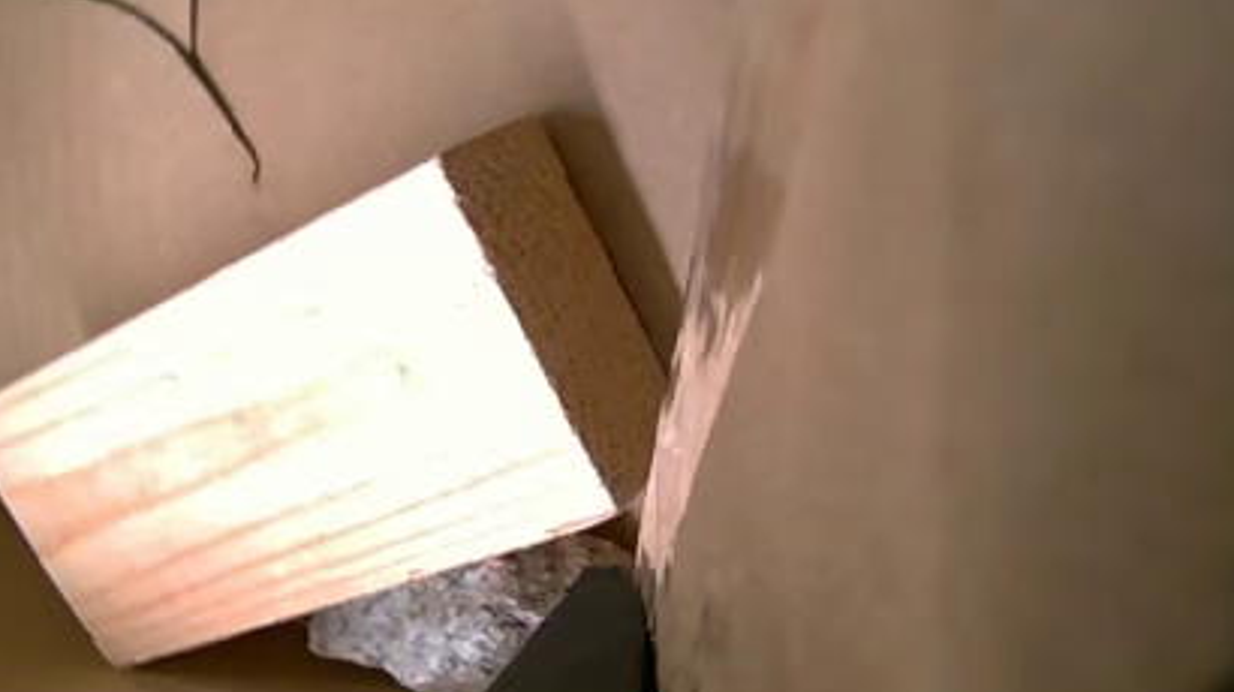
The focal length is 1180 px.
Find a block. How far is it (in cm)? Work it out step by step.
Position in the image: (410, 392)
Edge pixels: (244, 259), (404, 580)
Size in the image = sqrt((404 - 244)^2 + (580 - 259)^2) = 359 px
Real size ≈ 5.8 cm
Distance = focal length * real size / size in the image = 1180 * 5.8 / 359 = 19.1 cm
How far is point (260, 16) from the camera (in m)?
0.211
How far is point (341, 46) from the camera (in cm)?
20.7
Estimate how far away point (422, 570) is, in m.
0.192
